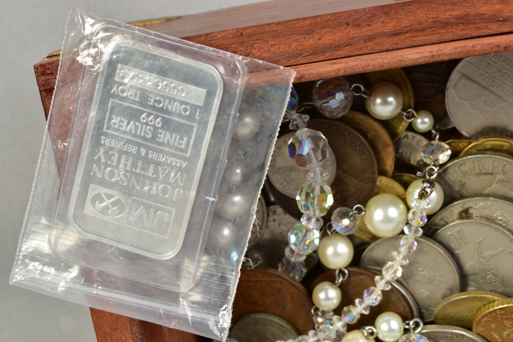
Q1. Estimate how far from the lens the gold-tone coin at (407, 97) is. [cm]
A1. 18.9 centimeters from the camera.

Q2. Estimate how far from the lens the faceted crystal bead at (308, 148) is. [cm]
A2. 17.2 centimeters from the camera.

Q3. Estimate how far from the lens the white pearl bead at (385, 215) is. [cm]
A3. 18.6 centimeters from the camera.

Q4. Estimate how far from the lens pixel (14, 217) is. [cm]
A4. 24.6 centimeters from the camera.

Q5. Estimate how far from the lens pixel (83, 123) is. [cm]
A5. 15.8 centimeters from the camera.

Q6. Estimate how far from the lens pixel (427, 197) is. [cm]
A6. 18.3 centimeters from the camera.

